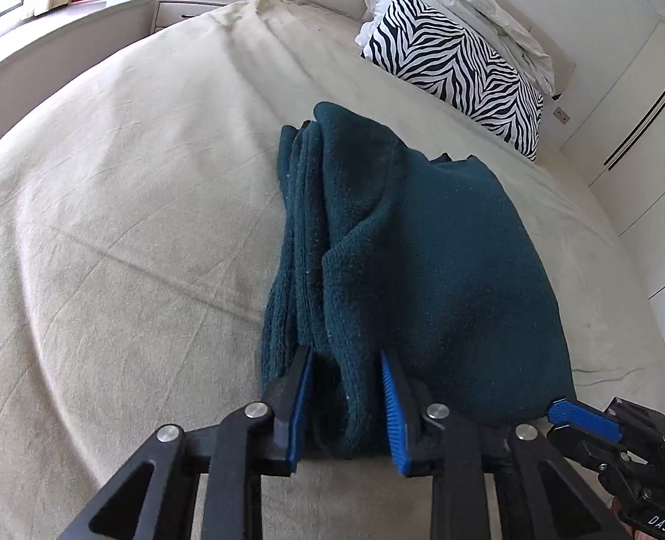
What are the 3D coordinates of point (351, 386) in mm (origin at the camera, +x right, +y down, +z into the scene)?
(7, 47, 114)

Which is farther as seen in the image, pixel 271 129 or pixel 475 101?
pixel 475 101

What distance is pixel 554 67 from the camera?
43.71 inches

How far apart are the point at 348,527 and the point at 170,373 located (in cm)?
10.1

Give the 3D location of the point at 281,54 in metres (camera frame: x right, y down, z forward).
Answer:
(-0.079, -0.322, 0.358)

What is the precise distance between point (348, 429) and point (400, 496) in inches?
1.91

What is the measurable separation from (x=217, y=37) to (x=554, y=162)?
1.09 meters

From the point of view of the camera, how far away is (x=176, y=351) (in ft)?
0.37

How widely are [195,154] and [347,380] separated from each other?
0.556 feet

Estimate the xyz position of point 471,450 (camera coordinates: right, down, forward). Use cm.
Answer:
(3.6, 4.6, 6.1)

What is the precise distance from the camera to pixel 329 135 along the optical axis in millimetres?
184

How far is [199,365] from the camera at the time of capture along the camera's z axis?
113mm

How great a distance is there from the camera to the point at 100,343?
0.10 metres

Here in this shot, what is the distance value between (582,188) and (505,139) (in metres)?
0.56

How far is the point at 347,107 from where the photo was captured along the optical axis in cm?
31.5

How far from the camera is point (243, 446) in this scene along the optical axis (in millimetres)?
63

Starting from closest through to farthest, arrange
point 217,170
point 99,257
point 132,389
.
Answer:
point 132,389
point 99,257
point 217,170

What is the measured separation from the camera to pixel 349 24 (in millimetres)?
870

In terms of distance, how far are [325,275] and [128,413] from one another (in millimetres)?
106

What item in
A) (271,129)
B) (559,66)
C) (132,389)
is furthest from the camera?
(559,66)

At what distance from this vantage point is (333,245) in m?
0.14

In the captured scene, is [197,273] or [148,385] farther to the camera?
[197,273]
